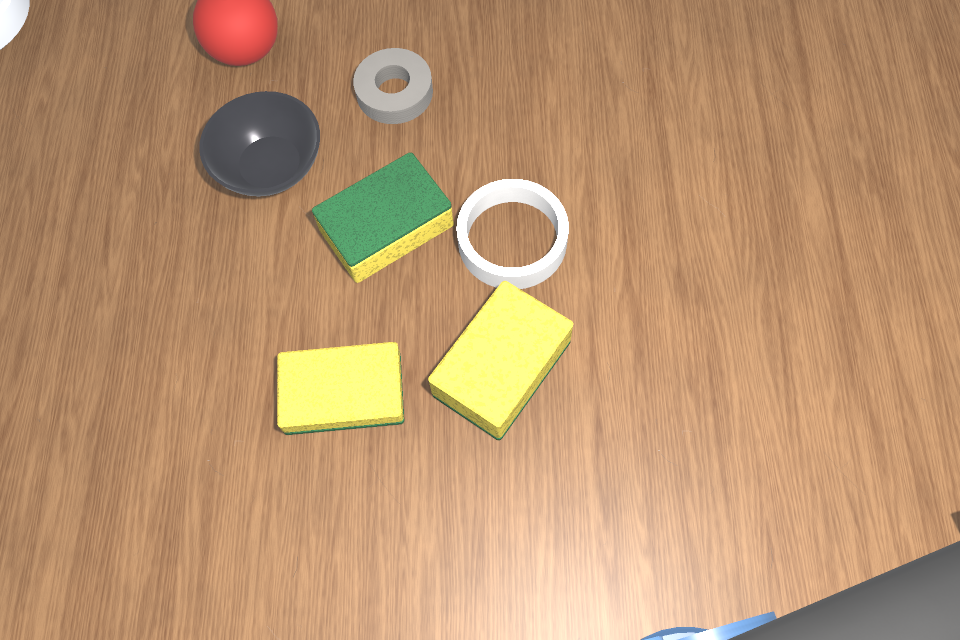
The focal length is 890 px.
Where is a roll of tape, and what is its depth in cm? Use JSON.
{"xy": [391, 69], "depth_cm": 81.9}
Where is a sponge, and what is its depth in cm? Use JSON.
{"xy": [383, 216], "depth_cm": 73.0}
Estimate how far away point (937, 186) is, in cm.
76.7
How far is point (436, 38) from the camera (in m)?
0.85
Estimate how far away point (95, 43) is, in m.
0.86
